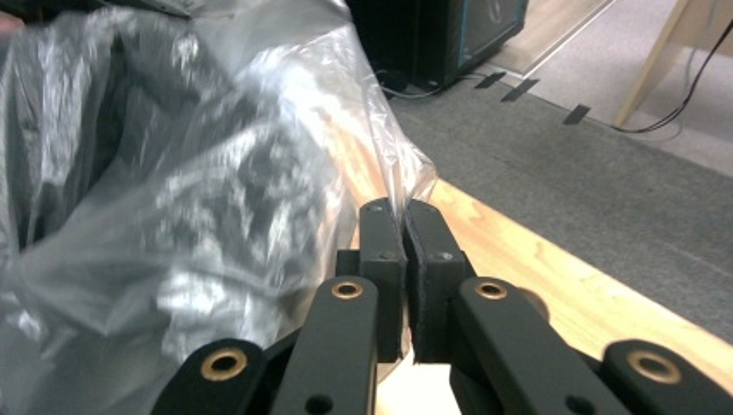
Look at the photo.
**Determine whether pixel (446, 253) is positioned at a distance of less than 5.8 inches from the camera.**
yes

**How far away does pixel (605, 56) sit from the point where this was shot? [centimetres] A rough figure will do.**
169 centimetres

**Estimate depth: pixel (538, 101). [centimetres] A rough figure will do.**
155 centimetres

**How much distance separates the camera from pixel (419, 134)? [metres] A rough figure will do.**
1.49 metres

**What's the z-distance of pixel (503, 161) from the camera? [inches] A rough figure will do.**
53 inches

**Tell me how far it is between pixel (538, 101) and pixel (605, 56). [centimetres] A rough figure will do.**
48 centimetres

